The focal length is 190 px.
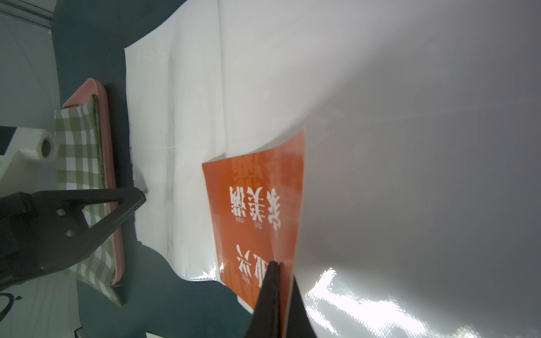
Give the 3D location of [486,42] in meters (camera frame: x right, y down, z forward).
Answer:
(0.086, -0.046, 0.076)

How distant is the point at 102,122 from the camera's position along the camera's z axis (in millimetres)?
289

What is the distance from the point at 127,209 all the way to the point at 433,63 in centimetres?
27.9

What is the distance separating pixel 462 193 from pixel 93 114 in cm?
42.0

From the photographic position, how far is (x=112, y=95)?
0.291m

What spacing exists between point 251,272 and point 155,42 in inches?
9.29

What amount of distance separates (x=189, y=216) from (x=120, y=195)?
0.084 meters

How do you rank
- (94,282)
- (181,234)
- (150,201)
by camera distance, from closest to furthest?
(181,234), (150,201), (94,282)

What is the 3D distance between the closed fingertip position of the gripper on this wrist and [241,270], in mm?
56

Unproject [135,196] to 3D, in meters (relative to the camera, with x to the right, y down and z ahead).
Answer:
(-0.160, 0.032, 0.220)

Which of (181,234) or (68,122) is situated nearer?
(181,234)

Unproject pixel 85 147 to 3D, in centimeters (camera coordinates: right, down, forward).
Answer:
(-32.1, -3.1, 32.4)

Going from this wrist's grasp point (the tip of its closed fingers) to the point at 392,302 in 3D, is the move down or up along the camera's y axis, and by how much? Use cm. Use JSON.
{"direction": "down", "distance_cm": 2.0}

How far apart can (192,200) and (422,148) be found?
0.180m

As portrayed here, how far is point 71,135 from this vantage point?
1.172 ft

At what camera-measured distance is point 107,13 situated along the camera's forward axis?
0.944 feet

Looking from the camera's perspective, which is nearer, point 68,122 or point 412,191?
point 412,191

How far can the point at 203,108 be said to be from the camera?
0.539 ft

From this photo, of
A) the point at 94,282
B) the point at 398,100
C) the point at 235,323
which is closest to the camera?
the point at 398,100

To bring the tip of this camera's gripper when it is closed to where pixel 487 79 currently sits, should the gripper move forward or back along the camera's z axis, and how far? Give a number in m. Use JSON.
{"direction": "back", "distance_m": 0.019}

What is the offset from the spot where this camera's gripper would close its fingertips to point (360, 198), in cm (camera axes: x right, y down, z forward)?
(4.8, -3.4, 1.1)

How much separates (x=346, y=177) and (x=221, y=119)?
10.3 centimetres

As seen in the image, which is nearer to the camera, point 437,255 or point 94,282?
point 437,255

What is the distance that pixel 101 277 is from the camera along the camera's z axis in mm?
334

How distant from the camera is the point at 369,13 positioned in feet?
0.308

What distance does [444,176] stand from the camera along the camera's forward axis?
86 mm

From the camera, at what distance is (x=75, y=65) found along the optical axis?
38.5 centimetres
